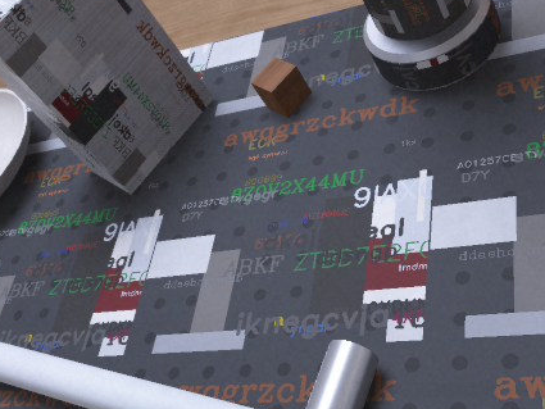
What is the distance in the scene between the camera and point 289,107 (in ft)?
1.93

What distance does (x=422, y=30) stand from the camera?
51.6 cm

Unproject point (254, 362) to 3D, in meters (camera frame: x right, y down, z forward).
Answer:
(-0.011, 0.091, 0.485)

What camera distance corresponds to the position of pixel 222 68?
0.66 meters

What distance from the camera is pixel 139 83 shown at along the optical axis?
59.2 cm

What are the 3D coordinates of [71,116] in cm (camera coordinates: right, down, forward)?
(-13.7, -6.0, 56.4)

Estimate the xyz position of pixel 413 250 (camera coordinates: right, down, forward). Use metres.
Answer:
(0.080, 0.026, 0.481)

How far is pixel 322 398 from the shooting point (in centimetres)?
42.2

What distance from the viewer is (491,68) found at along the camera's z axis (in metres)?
0.54

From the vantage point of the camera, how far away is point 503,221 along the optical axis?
0.47 m

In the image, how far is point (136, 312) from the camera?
0.55 m

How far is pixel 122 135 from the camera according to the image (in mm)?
598
